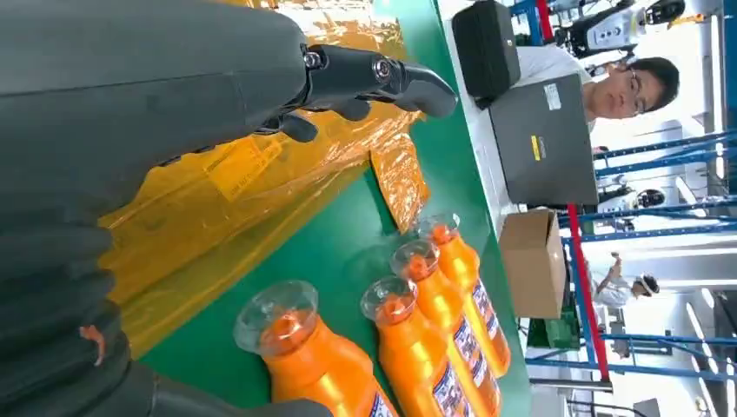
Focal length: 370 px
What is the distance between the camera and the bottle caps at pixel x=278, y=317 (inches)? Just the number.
9.6
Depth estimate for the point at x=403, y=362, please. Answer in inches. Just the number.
14.4
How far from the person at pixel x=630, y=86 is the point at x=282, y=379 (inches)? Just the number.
54.2
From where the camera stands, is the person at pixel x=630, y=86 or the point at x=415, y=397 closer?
point at x=415, y=397
